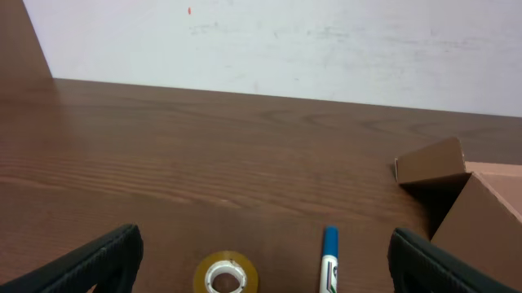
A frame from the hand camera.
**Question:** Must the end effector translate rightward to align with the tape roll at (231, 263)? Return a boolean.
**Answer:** False

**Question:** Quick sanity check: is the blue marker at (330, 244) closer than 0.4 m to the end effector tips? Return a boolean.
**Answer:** True

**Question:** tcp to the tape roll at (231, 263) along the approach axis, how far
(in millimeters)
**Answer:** Around 97 mm.

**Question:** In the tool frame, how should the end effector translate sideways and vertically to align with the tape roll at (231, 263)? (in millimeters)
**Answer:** 28 mm to the left / 127 mm down.

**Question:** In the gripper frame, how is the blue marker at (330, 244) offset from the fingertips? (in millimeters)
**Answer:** 68 mm to the right / 134 mm down / 125 mm forward.

